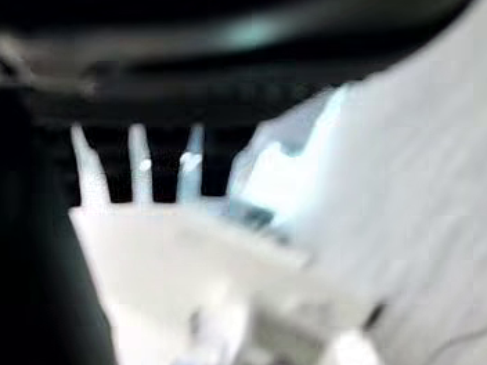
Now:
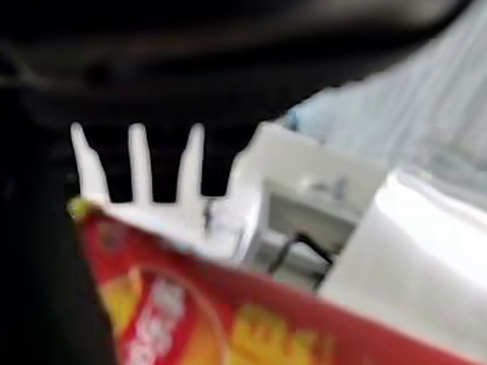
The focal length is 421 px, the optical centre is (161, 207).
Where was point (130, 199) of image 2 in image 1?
on the gripper
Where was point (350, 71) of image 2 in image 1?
on the gripper
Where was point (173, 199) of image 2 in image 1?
on the gripper
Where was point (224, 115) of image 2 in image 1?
on the gripper
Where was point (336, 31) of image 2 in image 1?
on the gripper
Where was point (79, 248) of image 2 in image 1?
on the gripper
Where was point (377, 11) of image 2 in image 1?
on the gripper
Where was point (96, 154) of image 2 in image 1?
on the gripper
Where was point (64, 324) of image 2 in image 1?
on the gripper
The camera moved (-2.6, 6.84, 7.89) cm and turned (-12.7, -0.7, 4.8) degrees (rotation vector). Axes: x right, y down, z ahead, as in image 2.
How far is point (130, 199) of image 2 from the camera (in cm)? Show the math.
Match in image 1: it moves with the camera, so can't triangulate
Depth ≈ 16.0 cm
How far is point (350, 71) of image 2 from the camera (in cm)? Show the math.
Match in image 1: it moves with the camera, so can't triangulate
Depth ≈ 6.8 cm
